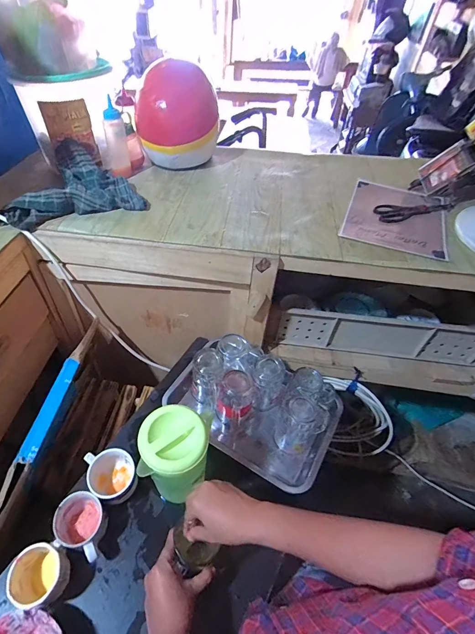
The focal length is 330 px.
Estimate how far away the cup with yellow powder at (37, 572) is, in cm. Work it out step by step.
Opposite edges: (42, 542), (42, 607)
Actual size across the line of sight ~ 10.2 cm
Size in pixels = 607 - 542 = 65 px
Depth = focal length * actual size / size in pixels = 330 * 10.2 / 65 = 51.8 cm
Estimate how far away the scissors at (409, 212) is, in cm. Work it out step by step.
Opposite edges: (373, 209), (453, 207)
Actual size across the line of sight ~ 18.7 cm
Size in pixels = sqrt((453 - 373)**2 + (209 - 207)**2) = 80 px
Depth = focal length * actual size / size in pixels = 330 * 18.7 / 80 = 77.1 cm
